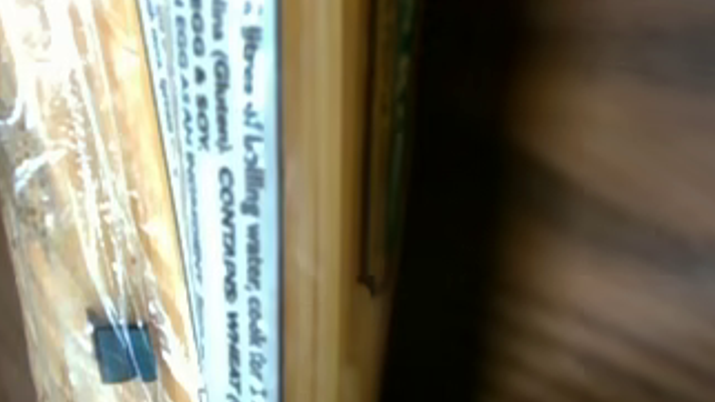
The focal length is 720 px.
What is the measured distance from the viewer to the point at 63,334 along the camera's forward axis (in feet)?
0.508

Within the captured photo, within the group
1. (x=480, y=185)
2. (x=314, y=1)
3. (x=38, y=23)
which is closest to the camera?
(x=314, y=1)

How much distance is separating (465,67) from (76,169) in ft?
0.305

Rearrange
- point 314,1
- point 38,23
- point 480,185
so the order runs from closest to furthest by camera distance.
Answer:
point 314,1 < point 480,185 < point 38,23

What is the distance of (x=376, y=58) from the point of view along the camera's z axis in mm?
57

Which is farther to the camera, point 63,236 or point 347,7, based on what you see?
point 63,236

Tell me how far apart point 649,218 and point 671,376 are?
0.048ft

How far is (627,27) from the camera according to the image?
63mm

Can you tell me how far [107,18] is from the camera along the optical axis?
0.123m

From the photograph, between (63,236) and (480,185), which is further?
(63,236)

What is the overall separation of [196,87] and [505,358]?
4.6 cm

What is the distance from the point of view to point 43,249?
0.503 feet

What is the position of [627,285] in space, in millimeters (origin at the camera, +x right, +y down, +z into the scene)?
(24, 8, 68)

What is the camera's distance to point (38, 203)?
0.151 meters

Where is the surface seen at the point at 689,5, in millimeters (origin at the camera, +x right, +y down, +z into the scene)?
(26, -15, 59)

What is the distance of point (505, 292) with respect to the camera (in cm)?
7.8

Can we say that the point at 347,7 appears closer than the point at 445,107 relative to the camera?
Yes

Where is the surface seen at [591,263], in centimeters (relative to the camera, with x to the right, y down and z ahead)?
(2.2, 0.6, 7.0)

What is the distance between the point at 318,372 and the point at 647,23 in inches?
1.56

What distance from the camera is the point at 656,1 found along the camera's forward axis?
0.061 m

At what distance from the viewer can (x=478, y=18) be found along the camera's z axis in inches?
2.93
